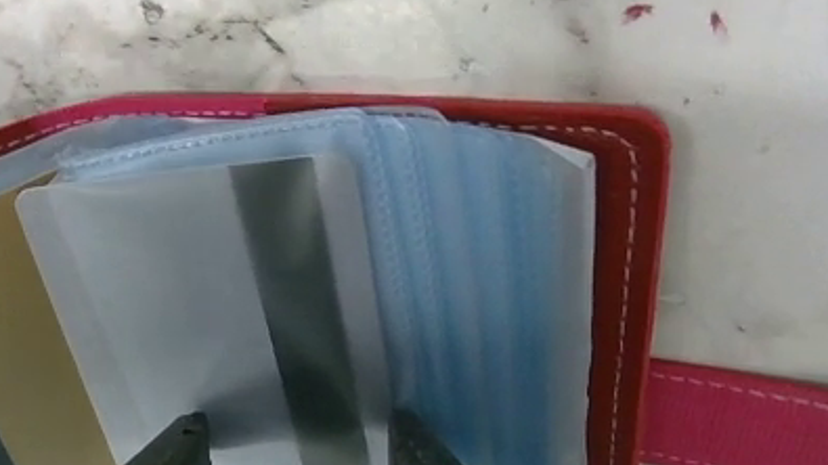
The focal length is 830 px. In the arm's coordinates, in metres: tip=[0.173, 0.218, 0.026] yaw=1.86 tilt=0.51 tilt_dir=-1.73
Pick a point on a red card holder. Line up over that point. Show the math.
Red card holder: pixel (625, 139)
Spot straight below the gripper: (299, 429)
Offset right in the image ~ 0.044 m
Offset up in the image ~ 0.060 m
Image right, in the arm's axes = (cos(yaw), sin(yaw)) = (cos(1.86), sin(1.86)) = (-0.285, 0.958)
Image up, in the arm's axes = (-sin(yaw), cos(yaw)) = (-0.958, -0.285)
Move = offset right * image right + offset up * image up = 0.044 * (-0.285, 0.958) + 0.060 * (-0.958, -0.285) = (-0.070, 0.025) m
New position = tip + move = (0.173, 0.218) + (-0.070, 0.025) = (0.103, 0.243) m
Length of the move = sqrt((-0.070)**2 + 0.025**2) = 0.074 m
Lined up already (within 0.02 m)? 0.074 >= 0.02, so no
